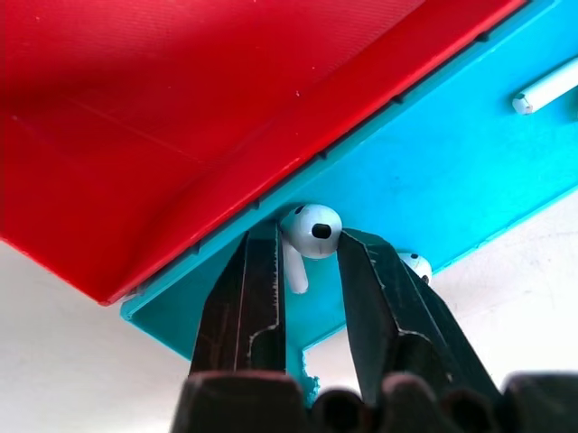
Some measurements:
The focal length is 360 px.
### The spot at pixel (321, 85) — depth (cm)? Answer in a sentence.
The distance from the camera to the spot at pixel (321, 85) is 9.1 cm.

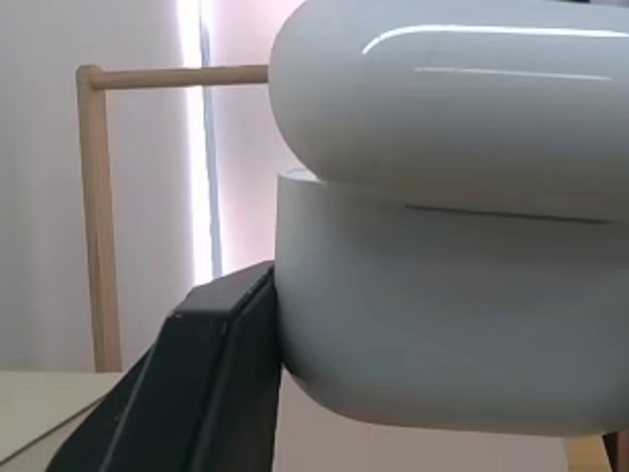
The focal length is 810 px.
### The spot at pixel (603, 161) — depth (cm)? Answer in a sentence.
The distance from the camera to the spot at pixel (603, 161) is 7.4 cm.

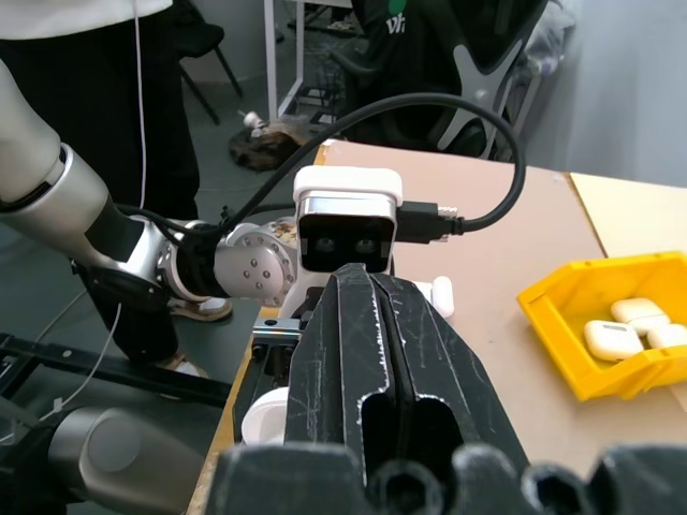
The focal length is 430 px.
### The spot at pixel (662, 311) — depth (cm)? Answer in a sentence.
The distance from the camera to the spot at pixel (662, 311) is 43.2 cm.

